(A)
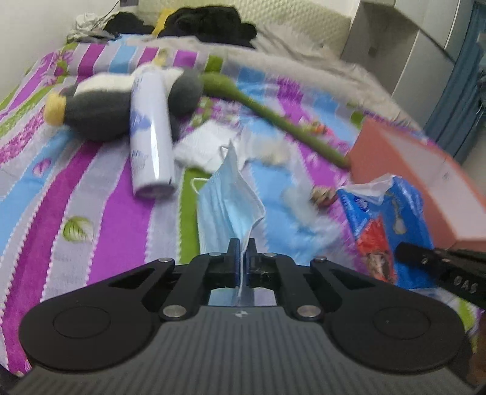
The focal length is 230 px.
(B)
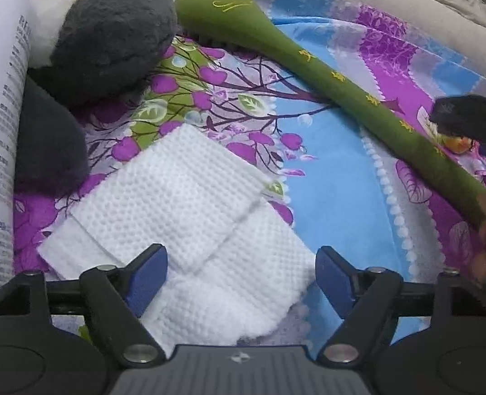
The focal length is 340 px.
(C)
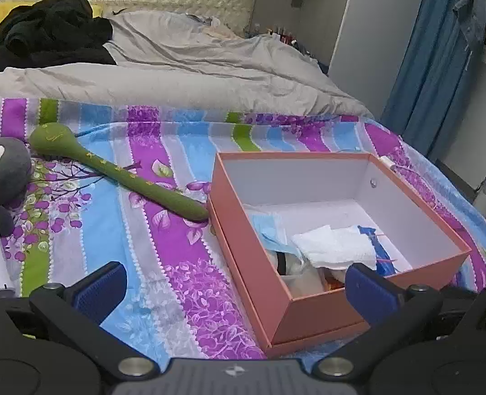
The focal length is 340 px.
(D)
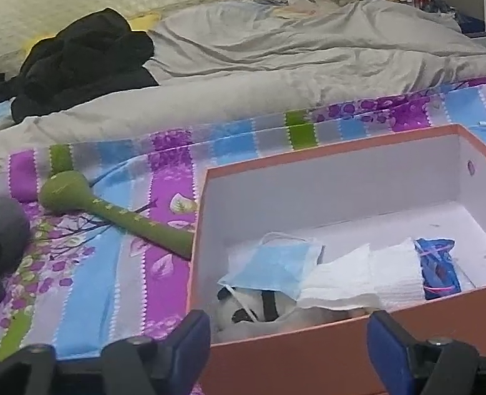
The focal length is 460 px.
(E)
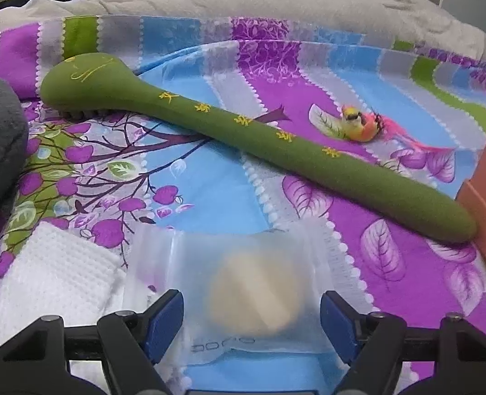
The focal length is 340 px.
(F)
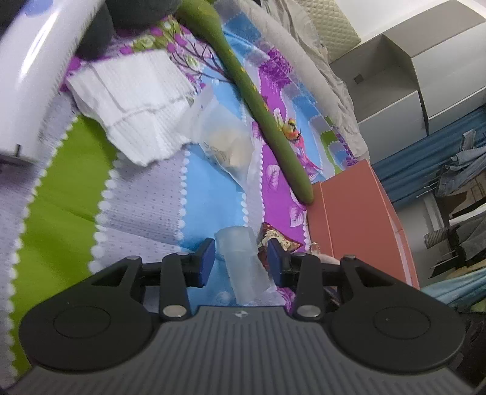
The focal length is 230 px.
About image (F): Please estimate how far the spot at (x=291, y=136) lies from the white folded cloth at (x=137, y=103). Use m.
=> Around 0.296 m, point to point.
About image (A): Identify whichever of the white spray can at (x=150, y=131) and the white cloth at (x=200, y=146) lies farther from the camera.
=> The farther one is the white cloth.
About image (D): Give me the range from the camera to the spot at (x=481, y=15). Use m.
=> About 1.764 m.
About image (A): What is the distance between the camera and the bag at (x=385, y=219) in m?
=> 0.190 m.
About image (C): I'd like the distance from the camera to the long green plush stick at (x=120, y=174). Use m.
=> The camera is 0.607 m from the long green plush stick at (x=120, y=174).
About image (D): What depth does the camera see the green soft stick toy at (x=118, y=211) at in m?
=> The depth is 0.716 m.
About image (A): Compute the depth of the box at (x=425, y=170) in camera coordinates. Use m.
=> Close to 0.466 m.
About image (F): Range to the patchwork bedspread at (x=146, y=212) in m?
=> It's about 0.147 m away.
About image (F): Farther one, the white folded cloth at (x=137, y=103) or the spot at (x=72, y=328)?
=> Farther: the white folded cloth at (x=137, y=103)
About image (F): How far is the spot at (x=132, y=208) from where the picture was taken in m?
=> Maybe 0.141 m.
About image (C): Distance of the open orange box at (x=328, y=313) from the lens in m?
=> It's about 0.367 m away.
